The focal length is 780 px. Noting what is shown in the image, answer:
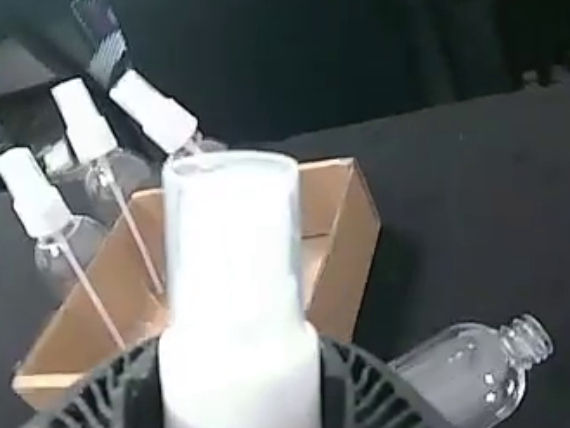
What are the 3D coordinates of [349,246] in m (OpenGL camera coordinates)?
(0.032, -0.016, -0.387)

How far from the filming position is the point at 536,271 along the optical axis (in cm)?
35.7

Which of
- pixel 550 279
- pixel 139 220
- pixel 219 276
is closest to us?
pixel 219 276

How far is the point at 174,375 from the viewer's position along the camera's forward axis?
0.385ft

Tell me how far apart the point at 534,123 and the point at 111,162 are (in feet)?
0.783

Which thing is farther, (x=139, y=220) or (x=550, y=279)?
(x=139, y=220)

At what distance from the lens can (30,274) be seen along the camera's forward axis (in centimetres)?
55.0

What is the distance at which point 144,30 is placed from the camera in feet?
2.424

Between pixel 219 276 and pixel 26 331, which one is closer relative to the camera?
pixel 219 276

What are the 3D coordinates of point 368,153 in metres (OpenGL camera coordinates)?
(0.051, 0.037, -0.480)

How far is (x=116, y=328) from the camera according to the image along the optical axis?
1.449 feet

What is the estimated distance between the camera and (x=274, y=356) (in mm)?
116

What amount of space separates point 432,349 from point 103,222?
237mm

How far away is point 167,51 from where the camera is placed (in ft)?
2.463

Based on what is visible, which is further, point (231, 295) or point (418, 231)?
point (418, 231)

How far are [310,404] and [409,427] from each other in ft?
0.060

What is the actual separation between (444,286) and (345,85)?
414 millimetres

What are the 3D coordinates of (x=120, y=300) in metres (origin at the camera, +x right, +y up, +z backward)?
(-0.095, -0.050, -0.450)

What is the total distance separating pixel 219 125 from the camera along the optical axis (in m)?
0.803

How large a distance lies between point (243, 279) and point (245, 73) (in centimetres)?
65.8

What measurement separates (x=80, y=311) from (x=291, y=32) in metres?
0.387

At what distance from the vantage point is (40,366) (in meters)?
0.395

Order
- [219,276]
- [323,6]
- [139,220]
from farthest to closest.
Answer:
1. [323,6]
2. [139,220]
3. [219,276]
